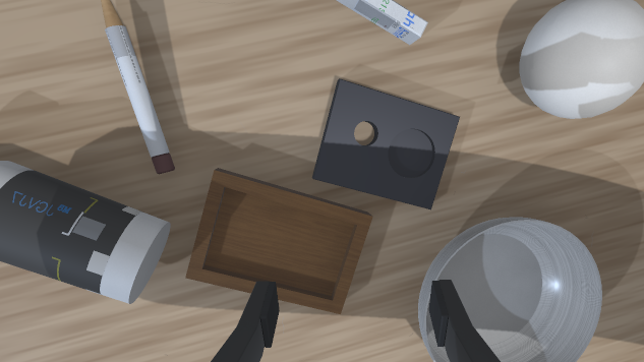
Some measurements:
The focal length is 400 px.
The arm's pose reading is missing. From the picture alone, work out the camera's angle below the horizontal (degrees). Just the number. 82
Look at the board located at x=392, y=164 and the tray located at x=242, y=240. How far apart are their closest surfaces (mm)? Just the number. 11
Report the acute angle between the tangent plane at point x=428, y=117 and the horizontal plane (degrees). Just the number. 0
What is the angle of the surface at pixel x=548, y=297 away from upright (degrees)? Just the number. 48
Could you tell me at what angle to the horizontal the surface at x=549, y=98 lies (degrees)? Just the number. 79
